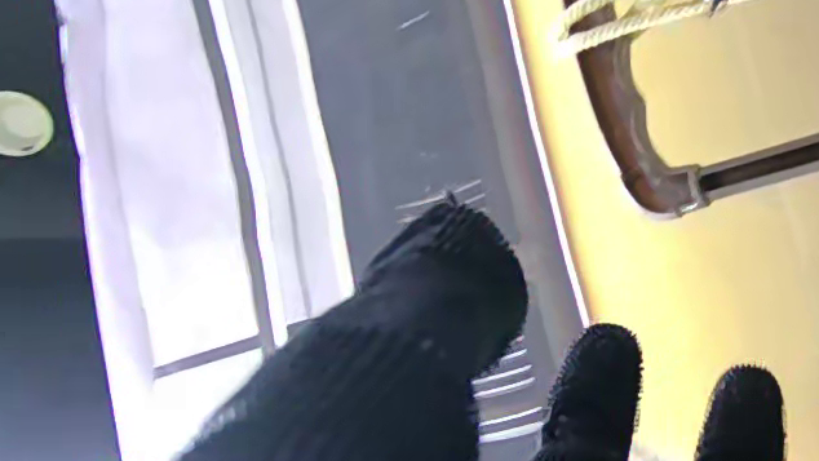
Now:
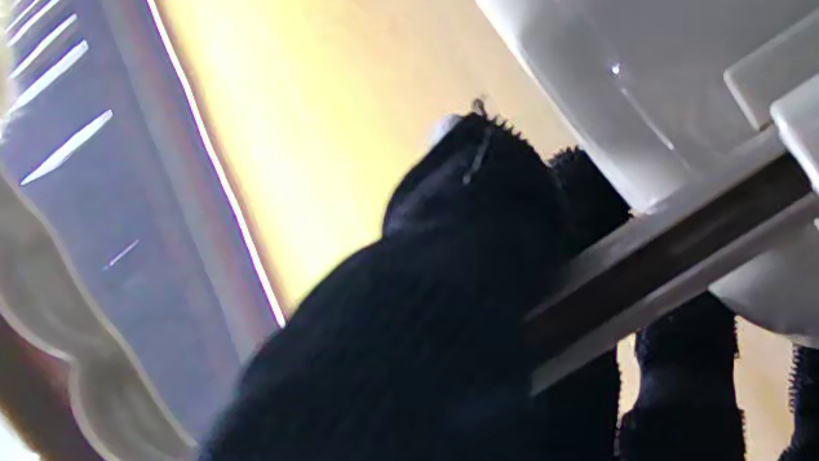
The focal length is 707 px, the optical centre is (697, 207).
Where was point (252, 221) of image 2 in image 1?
[520, 21]
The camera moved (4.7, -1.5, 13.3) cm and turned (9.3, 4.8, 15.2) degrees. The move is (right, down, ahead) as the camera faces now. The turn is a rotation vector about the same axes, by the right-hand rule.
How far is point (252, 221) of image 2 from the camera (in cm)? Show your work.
Same point in image 1: (520, 21)
Lens distortion: small
With the camera's turn undone = (520, 21) rotated by (-9.3, -4.8, -15.2) degrees = (433, 195)
Shift in x = 433 - 252 = 181 px
Pixels from centre = 433 - 697 = -264 px
Depth = (focal length * move right - pixels from centre * move ahead) / shift = (707 * 4.7 - (-264) * 13.3) / 181 = (3322.9 - (-3511.2)) / 181 = 6834.1 / 181 = 37.8 cm
